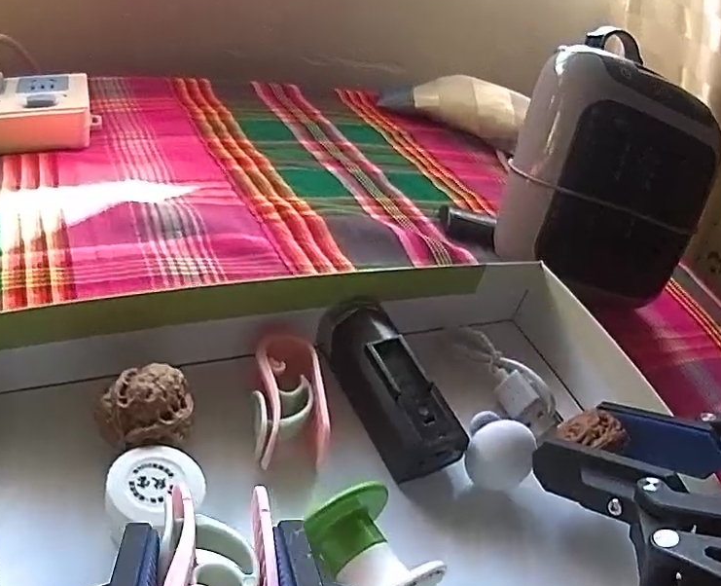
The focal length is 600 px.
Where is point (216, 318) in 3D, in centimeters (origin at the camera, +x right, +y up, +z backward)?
(-4.8, -0.8, -19.8)

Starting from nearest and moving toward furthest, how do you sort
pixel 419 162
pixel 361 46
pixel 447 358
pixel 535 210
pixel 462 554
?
1. pixel 462 554
2. pixel 447 358
3. pixel 535 210
4. pixel 419 162
5. pixel 361 46

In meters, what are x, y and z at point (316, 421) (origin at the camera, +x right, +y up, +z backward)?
(-0.013, -0.040, -0.187)

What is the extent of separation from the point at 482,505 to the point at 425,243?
15.9cm

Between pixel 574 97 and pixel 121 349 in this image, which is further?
pixel 574 97

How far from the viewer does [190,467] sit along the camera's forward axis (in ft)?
0.495

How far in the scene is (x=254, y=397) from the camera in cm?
20.2

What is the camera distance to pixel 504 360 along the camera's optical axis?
0.239 metres

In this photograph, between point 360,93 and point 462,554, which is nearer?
point 462,554

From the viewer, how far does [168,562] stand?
0.102 meters

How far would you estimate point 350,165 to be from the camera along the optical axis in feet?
1.276

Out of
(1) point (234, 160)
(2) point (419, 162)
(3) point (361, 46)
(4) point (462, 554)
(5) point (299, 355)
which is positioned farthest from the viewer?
(3) point (361, 46)

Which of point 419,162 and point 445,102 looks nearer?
point 419,162

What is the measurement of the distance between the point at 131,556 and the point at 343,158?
335 mm

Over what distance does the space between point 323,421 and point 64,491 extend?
0.081 meters

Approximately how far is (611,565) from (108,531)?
0.175 metres

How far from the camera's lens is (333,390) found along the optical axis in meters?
0.216

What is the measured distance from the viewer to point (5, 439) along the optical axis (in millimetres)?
157

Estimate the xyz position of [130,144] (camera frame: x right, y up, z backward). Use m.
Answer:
(-0.136, 0.095, -0.343)

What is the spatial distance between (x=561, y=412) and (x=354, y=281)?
0.109 m

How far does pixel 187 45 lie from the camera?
501 mm

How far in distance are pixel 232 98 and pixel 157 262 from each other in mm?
239

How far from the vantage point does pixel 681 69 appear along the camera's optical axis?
50.5 cm
